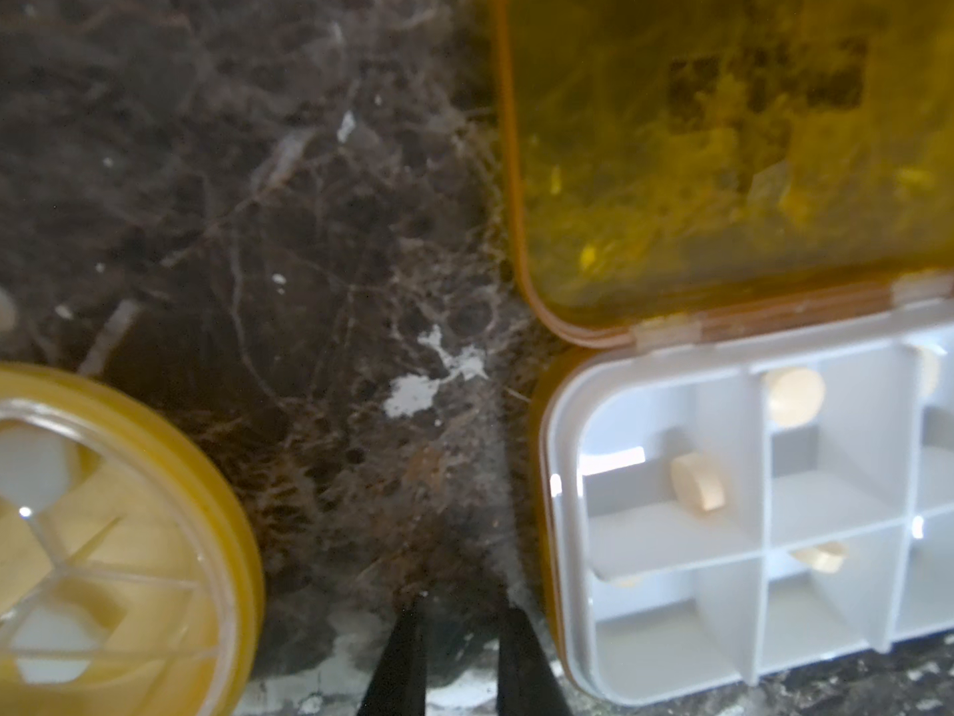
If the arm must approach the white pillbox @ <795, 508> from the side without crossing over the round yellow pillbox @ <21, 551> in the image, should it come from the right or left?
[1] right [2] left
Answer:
[1]
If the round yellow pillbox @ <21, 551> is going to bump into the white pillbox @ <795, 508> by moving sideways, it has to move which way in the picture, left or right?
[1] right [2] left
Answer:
[1]
